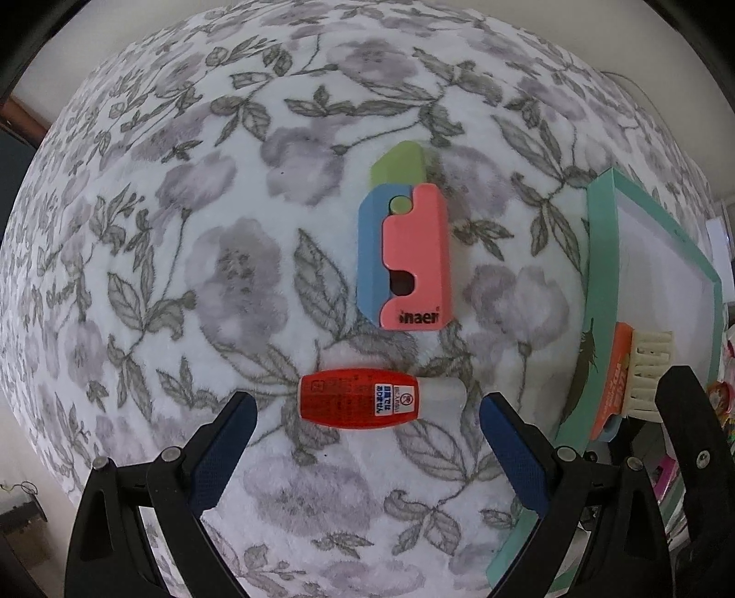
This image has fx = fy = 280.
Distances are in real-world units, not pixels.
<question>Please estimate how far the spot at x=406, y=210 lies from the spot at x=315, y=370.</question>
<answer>3.4 inches.</answer>
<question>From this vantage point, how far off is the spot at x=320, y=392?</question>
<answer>4.8 inches.</answer>
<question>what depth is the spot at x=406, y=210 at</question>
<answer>4.5 inches.</answer>
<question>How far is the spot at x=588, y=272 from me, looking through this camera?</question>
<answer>5.3 inches.</answer>
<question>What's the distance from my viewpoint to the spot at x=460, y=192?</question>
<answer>5.5 inches.</answer>
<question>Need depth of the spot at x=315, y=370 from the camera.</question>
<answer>5.3 inches.</answer>
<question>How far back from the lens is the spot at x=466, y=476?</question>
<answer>5.1 inches.</answer>
